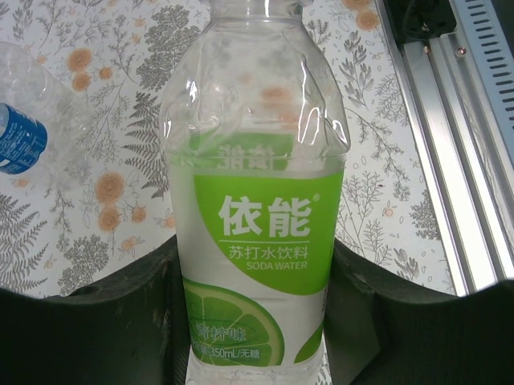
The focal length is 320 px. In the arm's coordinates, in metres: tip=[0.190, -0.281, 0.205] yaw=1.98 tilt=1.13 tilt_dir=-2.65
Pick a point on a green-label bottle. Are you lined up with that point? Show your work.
Green-label bottle: at (257, 225)
Spot straight below the gripper: (256, 232)
Offset right in the picture ~ 0.012 m
Offset up in the picture ~ -0.006 m (measured parallel to the ground, though from here the point appears above the landing spot)
Picture right, in the arm's axes = (cos(yaw), sin(yaw)) = (cos(1.98), sin(1.98)) = (-0.398, 0.917)
Picture up, in the arm's axes = (-sin(yaw), cos(yaw)) = (-0.917, -0.398)
Move = offset right * picture right + offset up * picture up = 0.012 * (-0.398, 0.917) + (-0.006) * (-0.917, -0.398) = (0.001, 0.013) m
Goal = tip + move = (0.190, -0.281) + (0.001, 0.013) = (0.191, -0.268) m
Length of the move = sqrt(0.001**2 + 0.013**2) = 0.013 m
Lined up (within 0.02 m)? 0.013 < 0.02, so yes
